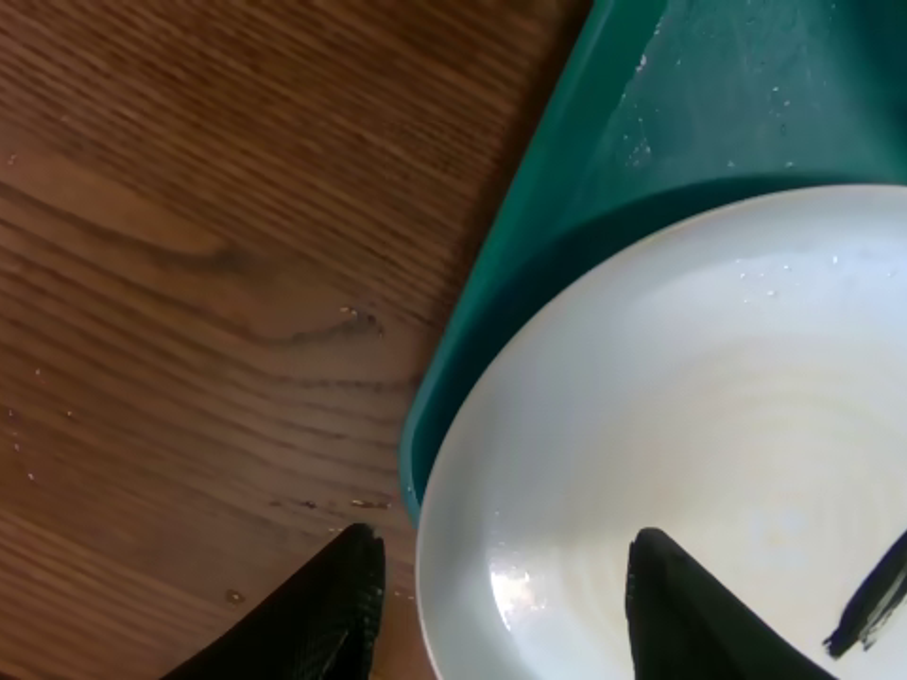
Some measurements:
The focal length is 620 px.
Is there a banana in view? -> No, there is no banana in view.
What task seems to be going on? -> The gripper seems to be placing a plate into a container or taking it out.
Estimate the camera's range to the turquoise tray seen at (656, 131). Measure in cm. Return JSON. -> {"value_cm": 14.0}
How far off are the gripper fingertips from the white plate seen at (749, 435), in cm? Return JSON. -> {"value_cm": 8.8}
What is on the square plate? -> The plate is round, not square, and a dark object with a ragged end is seen over it at the right edge.
